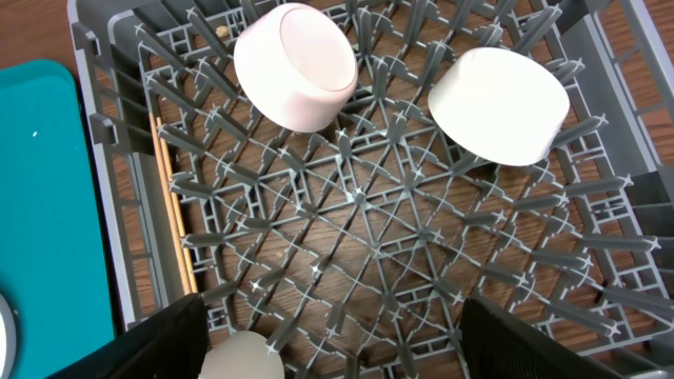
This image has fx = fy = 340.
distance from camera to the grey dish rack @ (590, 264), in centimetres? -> approximately 26.5 cm
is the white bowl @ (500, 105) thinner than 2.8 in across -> no
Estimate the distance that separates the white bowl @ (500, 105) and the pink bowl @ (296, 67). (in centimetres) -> approximately 16.7 cm
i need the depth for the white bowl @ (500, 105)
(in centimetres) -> approximately 27.0 cm
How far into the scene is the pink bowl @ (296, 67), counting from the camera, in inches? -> approximately 11.0 in
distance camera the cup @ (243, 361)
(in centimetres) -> approximately 28.7 cm
